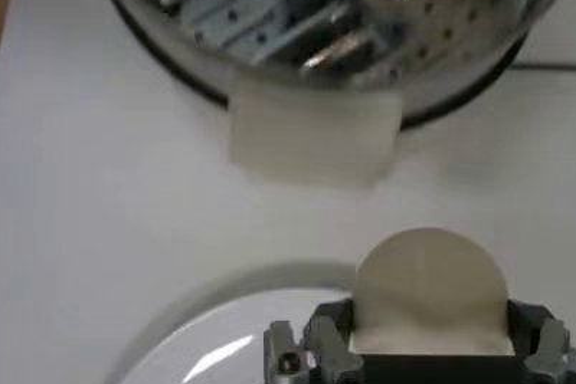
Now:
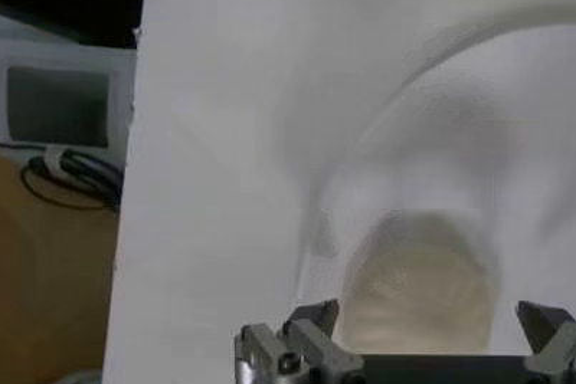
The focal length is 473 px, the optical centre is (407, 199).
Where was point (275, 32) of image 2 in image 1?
[46, 346]
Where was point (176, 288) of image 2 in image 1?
out of view
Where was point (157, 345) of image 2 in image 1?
out of view
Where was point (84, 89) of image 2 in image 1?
out of view
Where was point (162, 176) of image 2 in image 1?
out of view
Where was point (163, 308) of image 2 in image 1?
out of view
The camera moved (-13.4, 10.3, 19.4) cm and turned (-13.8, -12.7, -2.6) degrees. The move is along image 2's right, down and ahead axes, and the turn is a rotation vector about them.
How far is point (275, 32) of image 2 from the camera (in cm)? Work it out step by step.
In image 1: (46, 346)
Lens distortion: small
Without the rotation = (46, 346) rotated by (13.8, 12.7, 2.6) degrees = (197, 205)
Disparity in y = 205 - 32 = 173 px
Pixels from centre = 205 - 199 = 6 px
Depth = (focal length · move down - pixels from centre · move ahead) / disparity = (473 · 10.3 - 6 · 19.4) / 173 = (4871.9 - 116.4) / 173 = 4755.5 / 173 = 27.5 cm
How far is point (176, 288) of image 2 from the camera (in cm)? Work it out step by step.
In image 1: out of view, so can't triangulate
Estimated depth ≈ 26.9 cm
